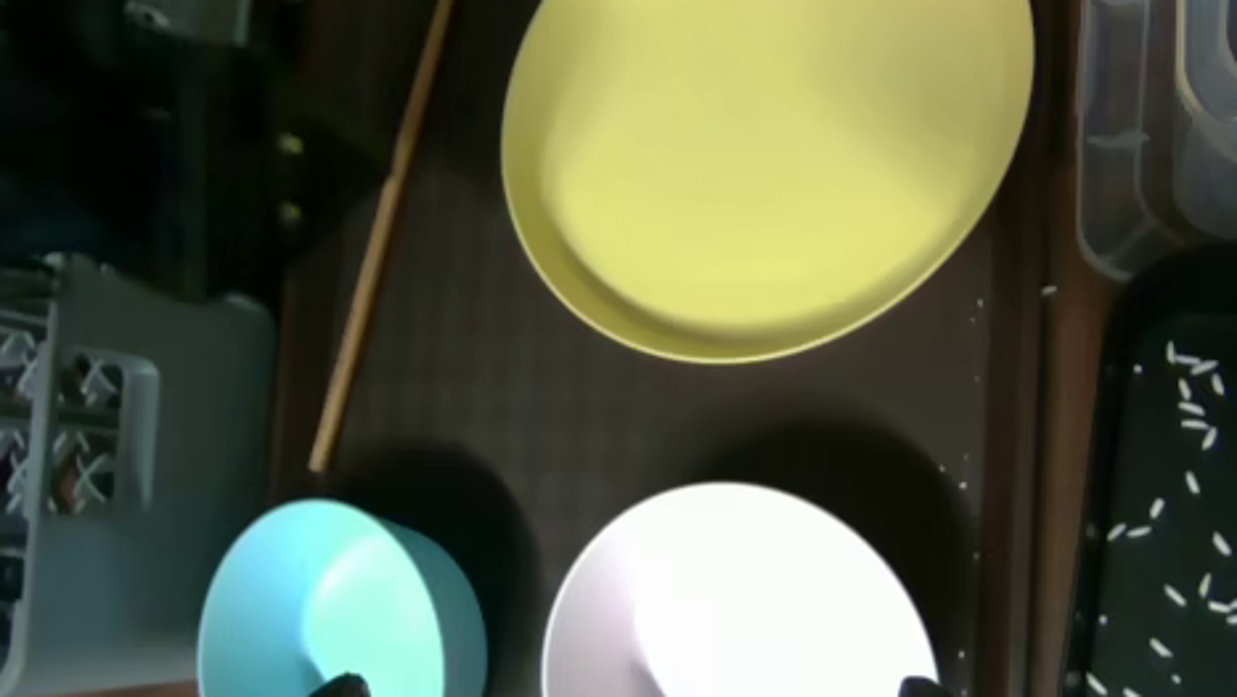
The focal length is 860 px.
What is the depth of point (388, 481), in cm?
36.3
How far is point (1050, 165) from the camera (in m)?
0.267
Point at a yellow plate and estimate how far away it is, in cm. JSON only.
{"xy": [764, 123], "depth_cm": 30.7}
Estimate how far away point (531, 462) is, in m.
0.335
